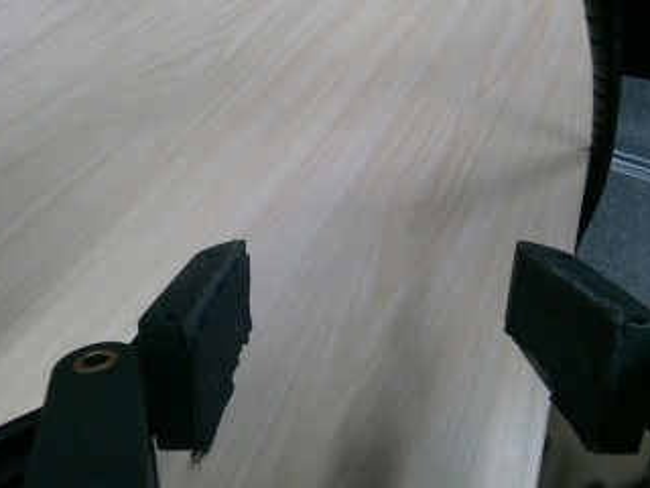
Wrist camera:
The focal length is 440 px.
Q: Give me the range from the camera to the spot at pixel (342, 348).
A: It's about 16.2 centimeters away.
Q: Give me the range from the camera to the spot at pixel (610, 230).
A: It's about 101.9 centimeters away.
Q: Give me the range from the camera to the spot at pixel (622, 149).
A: It's about 119.7 centimeters away.
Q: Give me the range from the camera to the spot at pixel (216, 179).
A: It's about 21.6 centimeters away.
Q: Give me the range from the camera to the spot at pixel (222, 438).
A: It's about 14.4 centimeters away.
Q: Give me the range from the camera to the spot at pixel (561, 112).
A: It's about 25.2 centimeters away.
